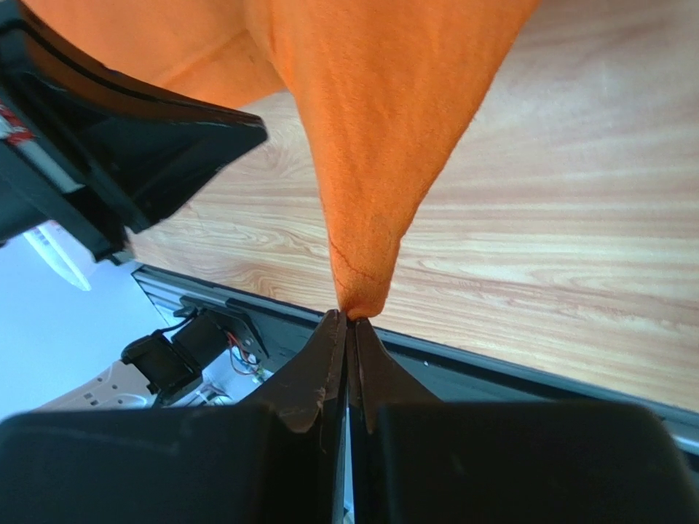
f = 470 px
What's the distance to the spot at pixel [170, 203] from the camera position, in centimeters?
~24.4 centimeters
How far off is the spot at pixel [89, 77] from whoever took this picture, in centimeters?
~19.7 centimeters
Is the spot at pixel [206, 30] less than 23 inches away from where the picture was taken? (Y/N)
Y
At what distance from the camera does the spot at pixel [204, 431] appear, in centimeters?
~3.3 centimeters
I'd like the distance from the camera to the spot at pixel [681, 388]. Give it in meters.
~0.228 meters
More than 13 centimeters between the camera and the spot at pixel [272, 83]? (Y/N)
Y
